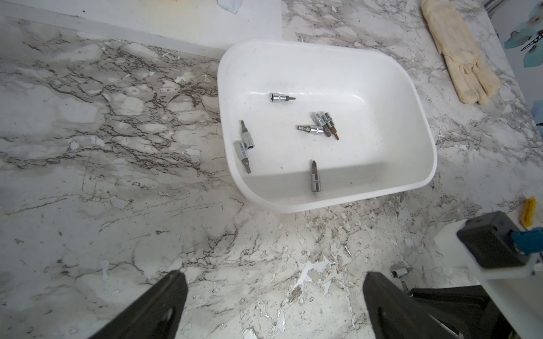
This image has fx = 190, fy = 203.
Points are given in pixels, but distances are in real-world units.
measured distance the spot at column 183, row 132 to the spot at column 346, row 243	229 millimetres.
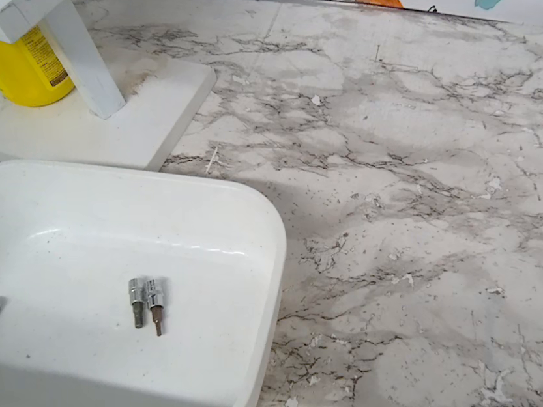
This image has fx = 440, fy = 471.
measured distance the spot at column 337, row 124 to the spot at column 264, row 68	107 millimetres.
